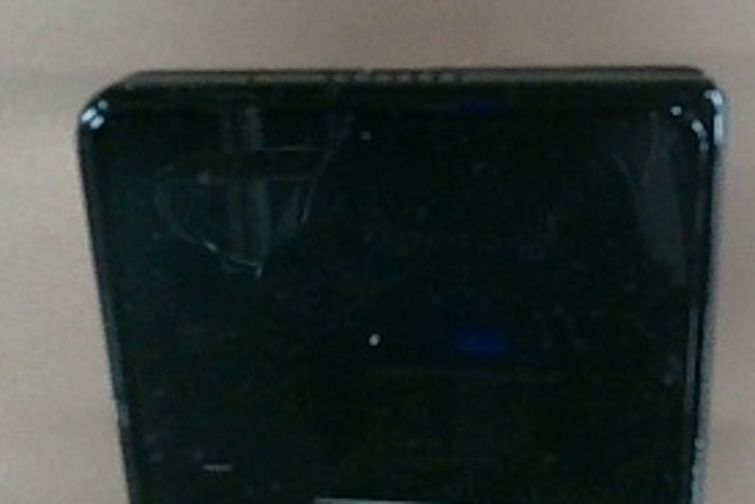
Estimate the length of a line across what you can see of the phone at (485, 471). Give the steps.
Real span ≈ 6.8 cm
Edge pixels: (127, 471), (696, 471)
Apparent span = 696 − 127 = 569 px
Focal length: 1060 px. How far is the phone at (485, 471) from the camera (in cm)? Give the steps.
Distance = focal length × real span / apparent span = 1060 × 6.8 / 569 = 12.7 cm
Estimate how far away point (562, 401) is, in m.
0.121
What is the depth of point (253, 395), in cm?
12.3
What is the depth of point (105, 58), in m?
0.178
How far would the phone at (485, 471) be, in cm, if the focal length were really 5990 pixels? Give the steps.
Distance = focal length × real span / apparent span = 5990 × 6.8 / 569 = 71.6 cm
